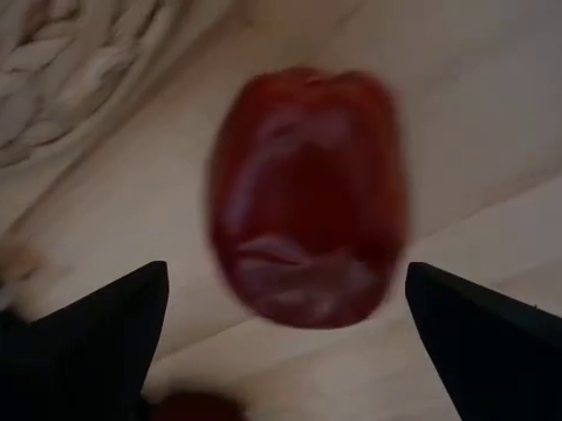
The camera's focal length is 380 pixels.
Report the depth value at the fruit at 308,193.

11.1 centimeters.

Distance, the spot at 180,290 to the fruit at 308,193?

15.1 centimeters.

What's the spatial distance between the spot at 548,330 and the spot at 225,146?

9.7 centimeters.

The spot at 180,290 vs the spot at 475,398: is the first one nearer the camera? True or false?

False.

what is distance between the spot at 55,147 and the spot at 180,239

7.7 centimeters.

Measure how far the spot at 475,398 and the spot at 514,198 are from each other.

12.7 centimeters.

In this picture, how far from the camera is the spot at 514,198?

17.9 centimeters.

